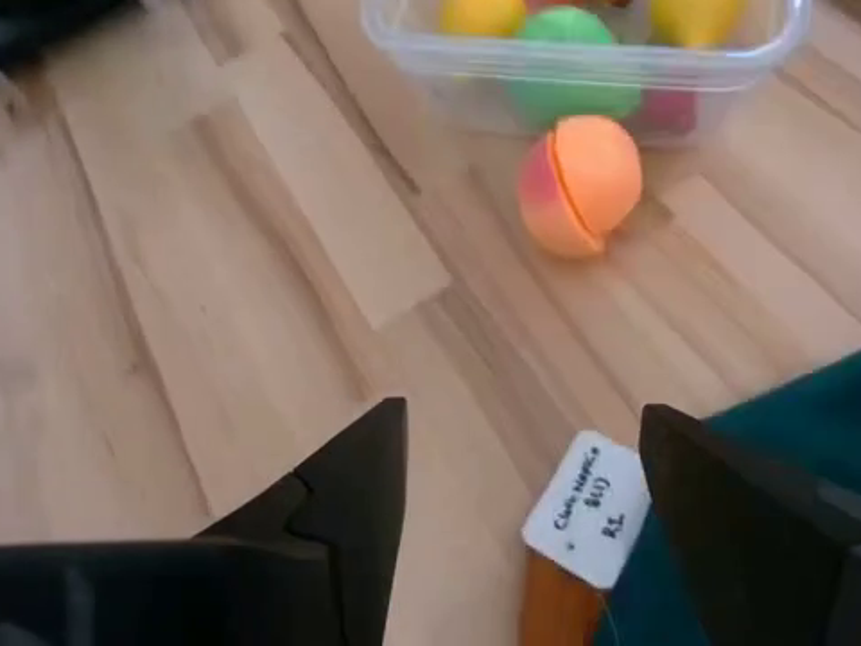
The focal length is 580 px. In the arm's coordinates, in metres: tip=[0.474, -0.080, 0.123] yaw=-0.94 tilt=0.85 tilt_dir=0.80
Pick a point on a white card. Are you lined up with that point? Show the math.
White card: pixel (585, 521)
Going straight down, the gripper lands at: (553, 521)
Gap right in the image ≈ 0.012 m
Gap up in the image ≈ -0.001 m
Image right, in the arm's axes = (cos(yaw), sin(yaw)) = (cos(-0.94), sin(-0.94)) = (0.590, -0.808)
Image up, in the arm's axes = (-sin(yaw), cos(yaw)) = (0.808, 0.590)
Move = gap right × image right + gap up × image up = 0.012 × (0.590, -0.808) + (-0.001) × (0.808, 0.590) = (0.006, -0.010) m
Target = tip + move = (0.474, -0.080) + (0.006, -0.010) = (0.480, -0.090) m
Distance to move = √(0.006² + (-0.010)²) = 0.012 m
Lined up (within 0.02 m)? 0.012 < 0.02, so yes
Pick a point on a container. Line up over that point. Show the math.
Container: pixel (465, 70)
Going straight down, the gripper lands at: (553, 521)
Gap right in the image ≈ -0.021 m
Gap up in the image ≈ 0.166 m
Image right, in the arm's axes = (cos(yaw), sin(yaw)) = (cos(-0.94), sin(-0.94)) = (0.590, -0.808)
Image up, in the arm's axes = (-sin(yaw), cos(yaw)) = (0.808, 0.590)
Move = gap right × image right + gap up × image up = -0.021 × (0.590, -0.808) + 0.166 × (0.808, 0.590) = (0.122, 0.115) m
Target = tip + move = (0.474, -0.080) + (0.122, 0.115) = (0.596, 0.035) m
Distance to move = √(0.122² + 0.115²) = 0.168 m
Lined up before the move (within 0.02 m)? 0.168 ≥ 0.02, so no
